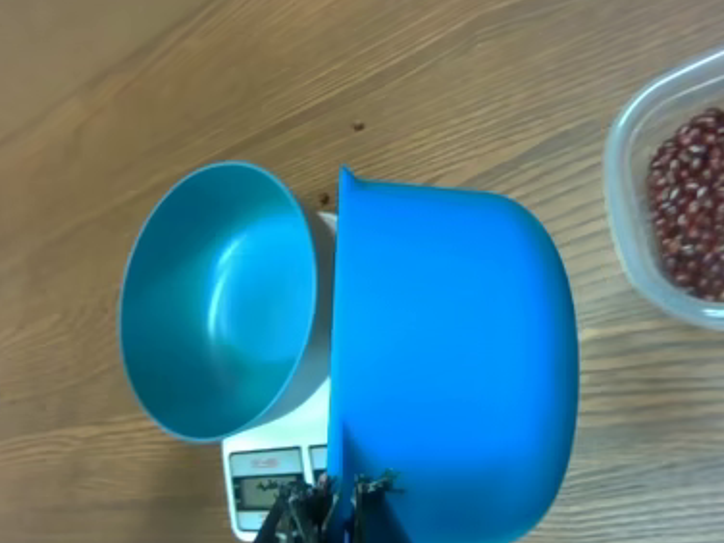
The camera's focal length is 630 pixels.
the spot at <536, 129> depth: 38.5 centimeters
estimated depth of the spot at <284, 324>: 41.5 centimeters
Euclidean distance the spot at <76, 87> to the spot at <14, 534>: 47.7 centimeters
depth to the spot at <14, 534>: 60.8 centimeters
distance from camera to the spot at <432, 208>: 11.7 centimeters
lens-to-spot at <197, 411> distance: 39.2 centimeters
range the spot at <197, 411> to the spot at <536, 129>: 27.4 centimeters
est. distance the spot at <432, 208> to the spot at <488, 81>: 32.0 centimeters
